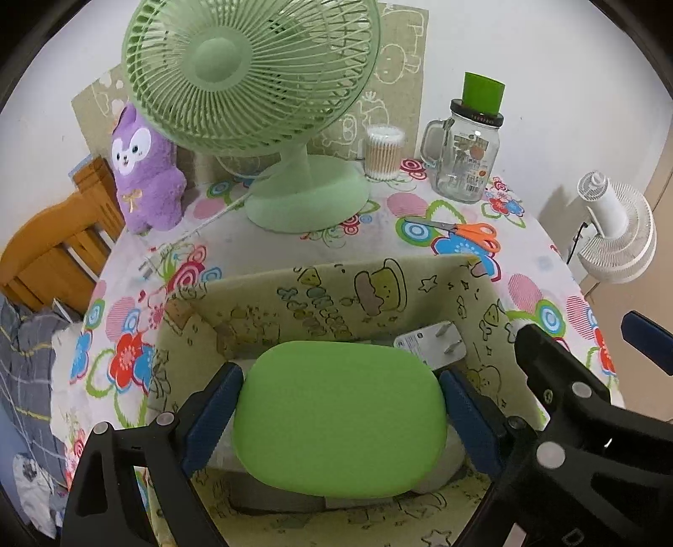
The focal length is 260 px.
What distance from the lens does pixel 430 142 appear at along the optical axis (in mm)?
315

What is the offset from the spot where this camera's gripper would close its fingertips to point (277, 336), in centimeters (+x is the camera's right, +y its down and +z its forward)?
(-4.5, -0.4, 5.1)

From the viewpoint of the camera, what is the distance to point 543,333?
75 millimetres

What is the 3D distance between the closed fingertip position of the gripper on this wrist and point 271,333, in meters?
0.068

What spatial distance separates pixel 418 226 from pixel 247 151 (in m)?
0.213

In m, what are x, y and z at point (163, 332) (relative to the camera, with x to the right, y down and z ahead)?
(-0.100, 0.022, 0.121)

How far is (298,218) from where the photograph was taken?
300 millimetres

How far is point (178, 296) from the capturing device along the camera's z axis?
0.135 meters

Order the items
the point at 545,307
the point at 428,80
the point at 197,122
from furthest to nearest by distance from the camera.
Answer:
the point at 428,80, the point at 545,307, the point at 197,122

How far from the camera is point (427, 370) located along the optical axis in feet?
0.357

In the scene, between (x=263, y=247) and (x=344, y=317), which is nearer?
(x=344, y=317)

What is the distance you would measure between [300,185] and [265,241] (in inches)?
3.44

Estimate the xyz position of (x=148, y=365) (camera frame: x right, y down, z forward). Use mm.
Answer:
(-200, 74, 208)

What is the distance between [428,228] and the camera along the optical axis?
29.8 centimetres

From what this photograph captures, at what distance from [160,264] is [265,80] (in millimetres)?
268

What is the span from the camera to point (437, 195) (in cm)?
33.9

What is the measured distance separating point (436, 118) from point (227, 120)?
1.187ft

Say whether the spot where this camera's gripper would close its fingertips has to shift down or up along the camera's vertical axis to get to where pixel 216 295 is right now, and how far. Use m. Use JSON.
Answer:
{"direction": "up", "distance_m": 0.034}

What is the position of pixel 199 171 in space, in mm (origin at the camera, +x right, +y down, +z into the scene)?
(-246, -216, 368)

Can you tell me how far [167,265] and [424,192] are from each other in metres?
0.371

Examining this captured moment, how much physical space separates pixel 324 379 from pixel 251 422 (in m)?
0.037

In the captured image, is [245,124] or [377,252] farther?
[377,252]

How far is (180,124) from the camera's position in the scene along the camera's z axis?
150 mm

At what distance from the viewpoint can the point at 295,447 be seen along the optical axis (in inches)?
3.60

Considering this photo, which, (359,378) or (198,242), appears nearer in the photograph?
(359,378)

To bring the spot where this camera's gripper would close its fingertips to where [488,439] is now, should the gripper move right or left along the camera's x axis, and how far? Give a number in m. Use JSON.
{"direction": "right", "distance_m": 0.047}

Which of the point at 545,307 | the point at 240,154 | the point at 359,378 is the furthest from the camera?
the point at 545,307
